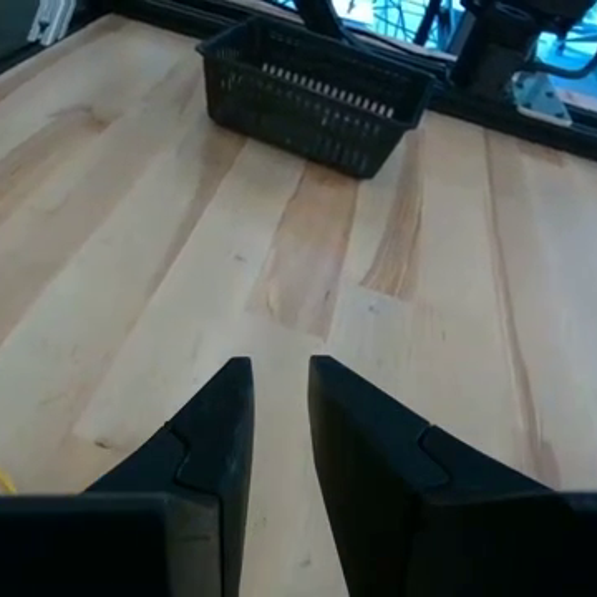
The vertical component of the black basket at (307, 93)'s offset from the gripper axis, in the wrist image, is 2.2 inches up.
I need to move sideways to line up with the black basket, and the move is 1.3 inches to the right.
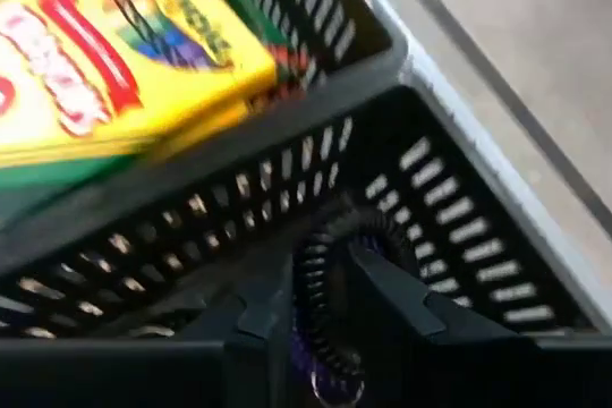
I need to move sideways to line up with the black basket at (67, 278), and the move is 2.6 inches to the left.
